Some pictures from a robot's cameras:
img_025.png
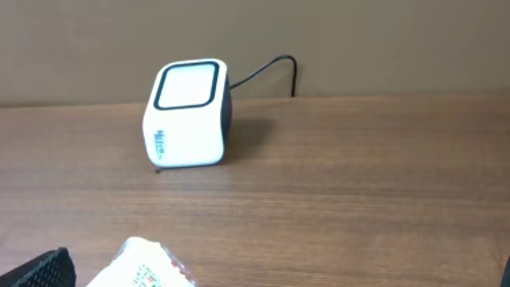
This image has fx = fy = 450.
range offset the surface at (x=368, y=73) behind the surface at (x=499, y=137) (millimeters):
129
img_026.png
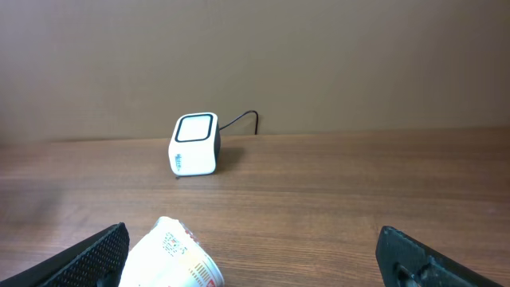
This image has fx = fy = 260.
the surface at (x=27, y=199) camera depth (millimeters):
500
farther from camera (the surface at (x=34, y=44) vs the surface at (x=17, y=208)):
surface at (x=34, y=44)
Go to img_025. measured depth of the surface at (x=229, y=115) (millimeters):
541
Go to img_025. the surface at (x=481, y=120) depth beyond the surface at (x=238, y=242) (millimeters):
110
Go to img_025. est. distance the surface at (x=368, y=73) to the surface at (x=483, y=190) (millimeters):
250
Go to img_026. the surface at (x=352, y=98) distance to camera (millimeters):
564
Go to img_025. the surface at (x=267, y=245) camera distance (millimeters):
382
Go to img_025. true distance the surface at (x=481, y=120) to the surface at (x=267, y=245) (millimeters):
302
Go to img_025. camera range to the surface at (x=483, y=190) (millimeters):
394
